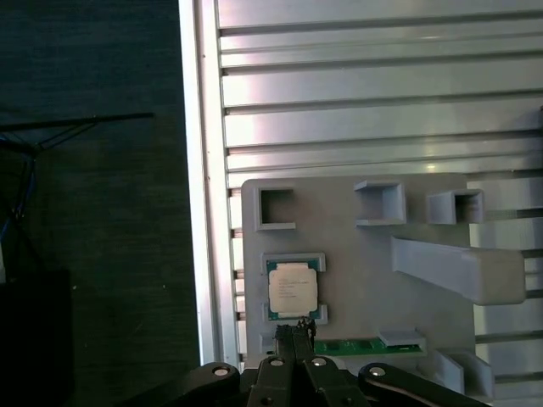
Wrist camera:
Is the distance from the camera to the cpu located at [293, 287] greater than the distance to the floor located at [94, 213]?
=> no
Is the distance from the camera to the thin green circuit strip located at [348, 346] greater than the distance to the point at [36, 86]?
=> no
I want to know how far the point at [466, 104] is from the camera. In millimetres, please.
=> ~330mm
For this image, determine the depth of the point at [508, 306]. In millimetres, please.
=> ~325mm
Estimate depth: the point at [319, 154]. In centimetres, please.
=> ~32.9cm
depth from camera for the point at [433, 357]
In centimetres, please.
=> ~31.7cm
